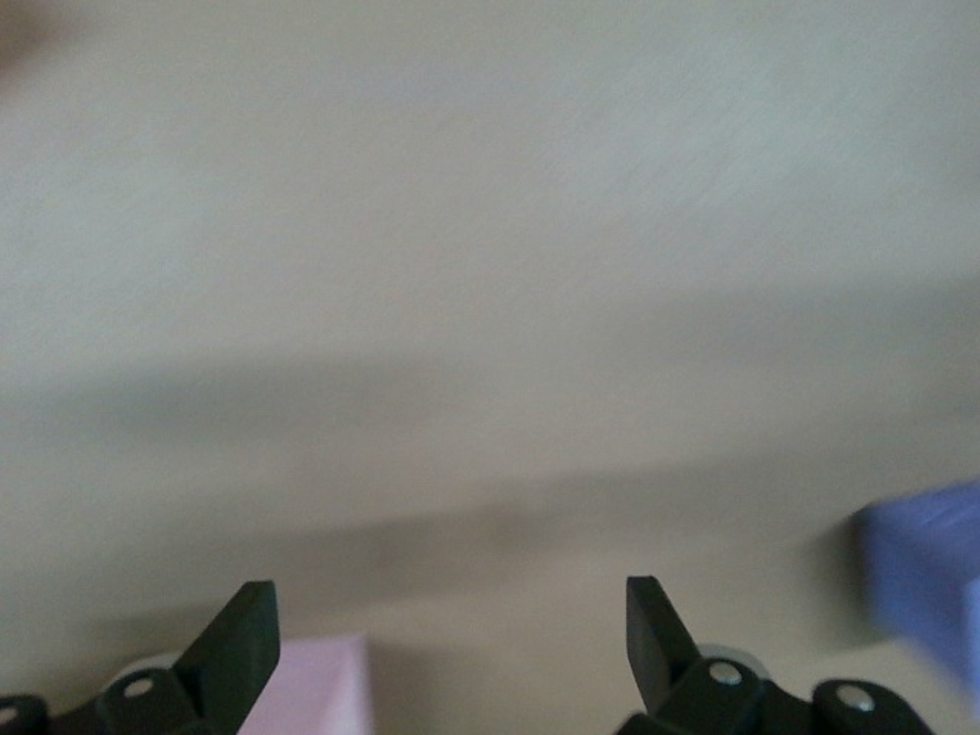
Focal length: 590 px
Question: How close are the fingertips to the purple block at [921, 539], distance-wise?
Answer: Distance from the claw tips to the purple block at [921, 539] is estimated at 0.191m.

